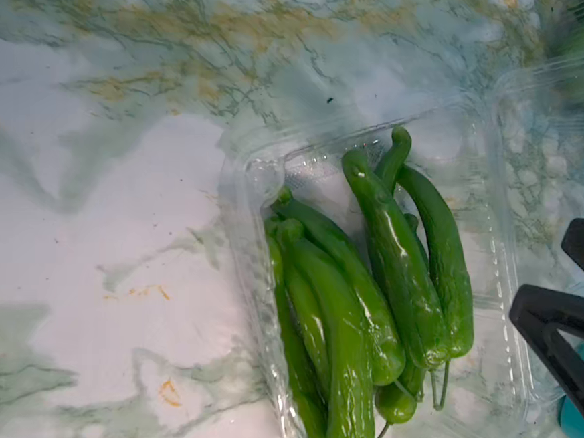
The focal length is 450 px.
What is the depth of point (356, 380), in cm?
18.9
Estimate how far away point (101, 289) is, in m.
0.17
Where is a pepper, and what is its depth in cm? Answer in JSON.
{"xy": [395, 249], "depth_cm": 21.2}
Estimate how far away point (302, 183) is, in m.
0.22
